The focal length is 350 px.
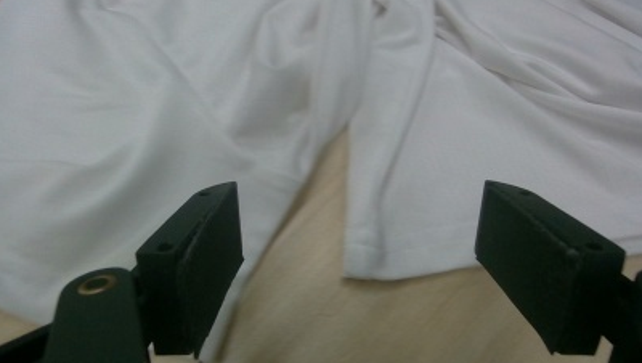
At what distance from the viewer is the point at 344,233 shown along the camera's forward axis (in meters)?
0.134

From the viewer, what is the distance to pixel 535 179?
150mm

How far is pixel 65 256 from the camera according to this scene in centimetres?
12.4

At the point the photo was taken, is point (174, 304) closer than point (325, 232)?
Yes

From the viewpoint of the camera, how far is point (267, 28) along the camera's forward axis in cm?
19.5

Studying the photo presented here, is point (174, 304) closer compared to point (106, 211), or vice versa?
point (174, 304)

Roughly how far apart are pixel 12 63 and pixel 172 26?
0.078 metres

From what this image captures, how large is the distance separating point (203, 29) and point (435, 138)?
138 mm

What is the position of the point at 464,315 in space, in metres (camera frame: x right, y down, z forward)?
(0.050, 0.047, 0.121)

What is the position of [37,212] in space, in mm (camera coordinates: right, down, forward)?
(-107, 12, 131)

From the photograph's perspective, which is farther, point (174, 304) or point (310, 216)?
point (310, 216)

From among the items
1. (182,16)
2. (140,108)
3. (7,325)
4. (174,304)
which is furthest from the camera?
(182,16)

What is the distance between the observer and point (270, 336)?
4.56 inches

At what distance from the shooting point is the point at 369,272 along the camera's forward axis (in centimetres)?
12.4

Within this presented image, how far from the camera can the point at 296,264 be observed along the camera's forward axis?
5.05 inches

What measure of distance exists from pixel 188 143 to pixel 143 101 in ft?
0.110

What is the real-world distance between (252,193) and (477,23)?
171 mm

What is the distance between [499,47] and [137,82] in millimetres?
193

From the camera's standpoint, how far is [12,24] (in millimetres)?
188

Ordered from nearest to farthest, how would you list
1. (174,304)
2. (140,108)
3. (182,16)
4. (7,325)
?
(174,304) < (7,325) < (140,108) < (182,16)

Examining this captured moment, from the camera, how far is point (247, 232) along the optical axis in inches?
5.12

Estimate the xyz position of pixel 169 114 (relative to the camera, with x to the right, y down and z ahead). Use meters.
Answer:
(-0.067, -0.029, 0.154)

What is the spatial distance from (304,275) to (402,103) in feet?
0.308
